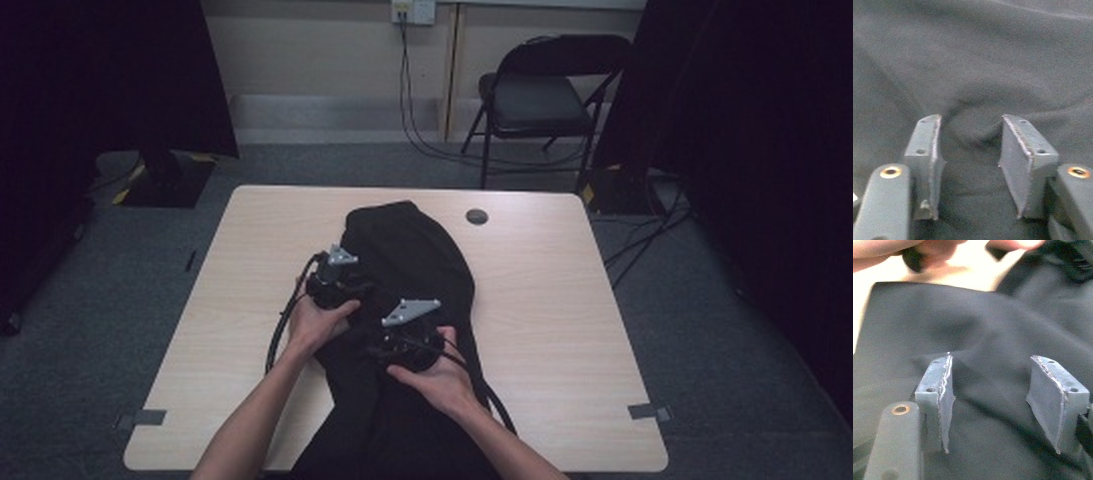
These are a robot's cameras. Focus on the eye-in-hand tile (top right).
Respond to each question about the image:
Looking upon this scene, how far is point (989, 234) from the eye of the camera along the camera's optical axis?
0.090 meters

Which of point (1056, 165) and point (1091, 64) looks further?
point (1091, 64)

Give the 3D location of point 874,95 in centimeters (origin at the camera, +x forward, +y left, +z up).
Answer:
(12.5, 5.4, 1.4)

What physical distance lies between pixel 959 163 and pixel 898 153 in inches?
1.15

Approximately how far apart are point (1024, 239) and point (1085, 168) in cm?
3.6

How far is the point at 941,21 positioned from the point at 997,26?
4.0 centimetres

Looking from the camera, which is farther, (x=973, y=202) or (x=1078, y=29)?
(x=1078, y=29)

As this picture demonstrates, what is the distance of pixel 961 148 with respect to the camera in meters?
0.116

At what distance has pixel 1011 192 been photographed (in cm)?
9.4

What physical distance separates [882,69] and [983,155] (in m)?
0.080

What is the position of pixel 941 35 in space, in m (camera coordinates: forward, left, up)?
(0.163, 0.023, 0.060)

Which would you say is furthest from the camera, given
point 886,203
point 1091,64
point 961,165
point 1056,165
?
point 1091,64

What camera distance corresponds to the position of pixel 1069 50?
0.164 meters

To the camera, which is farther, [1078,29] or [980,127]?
[1078,29]

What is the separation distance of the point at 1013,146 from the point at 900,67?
9.0cm

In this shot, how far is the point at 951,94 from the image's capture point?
129mm

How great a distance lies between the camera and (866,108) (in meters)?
0.119

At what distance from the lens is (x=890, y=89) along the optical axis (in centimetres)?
12.9

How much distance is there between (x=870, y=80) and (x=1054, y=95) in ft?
0.347

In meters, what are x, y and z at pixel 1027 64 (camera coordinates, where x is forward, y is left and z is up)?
(0.156, -0.035, 0.036)

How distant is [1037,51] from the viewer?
161 millimetres

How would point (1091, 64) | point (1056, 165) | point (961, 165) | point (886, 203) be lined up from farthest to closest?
point (1091, 64) > point (961, 165) > point (1056, 165) > point (886, 203)

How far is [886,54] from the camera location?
0.146m
